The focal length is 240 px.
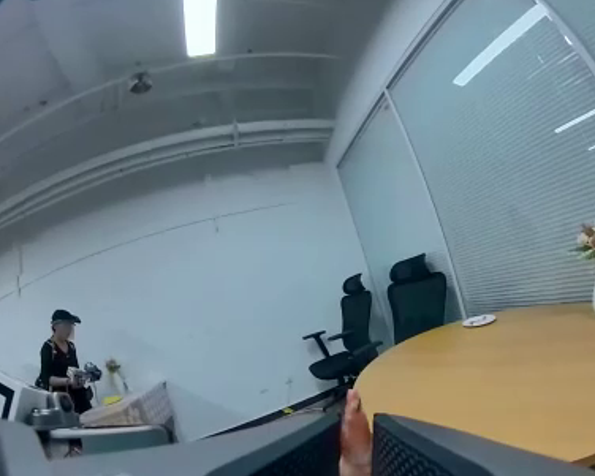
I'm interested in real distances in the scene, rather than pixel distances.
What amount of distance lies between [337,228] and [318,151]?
1022 millimetres

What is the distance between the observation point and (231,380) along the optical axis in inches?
79.24

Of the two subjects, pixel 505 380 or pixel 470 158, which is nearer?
pixel 505 380

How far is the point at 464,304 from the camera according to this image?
45.80 inches

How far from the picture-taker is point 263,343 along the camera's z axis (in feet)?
7.060

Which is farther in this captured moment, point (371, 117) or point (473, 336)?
point (371, 117)

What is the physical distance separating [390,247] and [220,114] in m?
2.230

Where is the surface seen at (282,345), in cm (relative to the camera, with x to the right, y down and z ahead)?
(-17.8, 101.7, 216.4)

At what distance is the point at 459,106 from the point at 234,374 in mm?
2631

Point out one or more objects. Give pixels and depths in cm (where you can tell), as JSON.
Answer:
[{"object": "small pink-orange shrimp", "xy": [352, 442]}, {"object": "small white plate", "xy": [481, 320], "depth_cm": 78.0}]

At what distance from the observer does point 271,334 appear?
2.186m

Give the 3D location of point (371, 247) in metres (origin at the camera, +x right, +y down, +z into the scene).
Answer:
(0.683, 0.075, 2.180)

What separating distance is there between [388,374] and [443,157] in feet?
3.970

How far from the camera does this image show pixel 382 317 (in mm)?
2169

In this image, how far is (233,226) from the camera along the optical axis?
97.32 inches

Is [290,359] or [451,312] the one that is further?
[290,359]

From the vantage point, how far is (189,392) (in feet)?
6.318

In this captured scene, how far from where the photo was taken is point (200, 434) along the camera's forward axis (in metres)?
1.798
